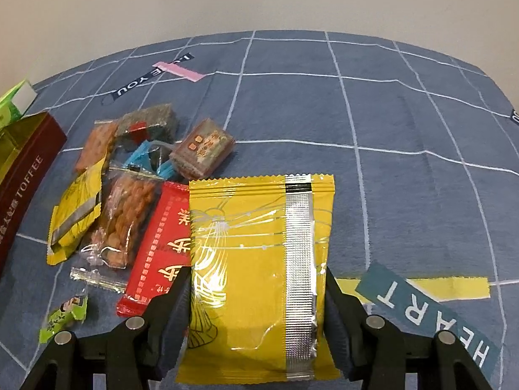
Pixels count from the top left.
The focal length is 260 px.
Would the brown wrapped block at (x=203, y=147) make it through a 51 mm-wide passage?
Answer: Yes.
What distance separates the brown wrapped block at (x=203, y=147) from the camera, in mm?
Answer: Roughly 198 mm.
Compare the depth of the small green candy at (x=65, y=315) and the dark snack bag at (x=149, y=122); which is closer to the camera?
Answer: Should be the small green candy.
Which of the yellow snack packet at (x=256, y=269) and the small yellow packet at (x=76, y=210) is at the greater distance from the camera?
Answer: The farther one is the small yellow packet.
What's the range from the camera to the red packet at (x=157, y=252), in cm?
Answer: The camera is 16.5 cm from the red packet at (x=157, y=252).
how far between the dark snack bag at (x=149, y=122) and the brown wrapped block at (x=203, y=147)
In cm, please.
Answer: Best guess: 7.6 cm.
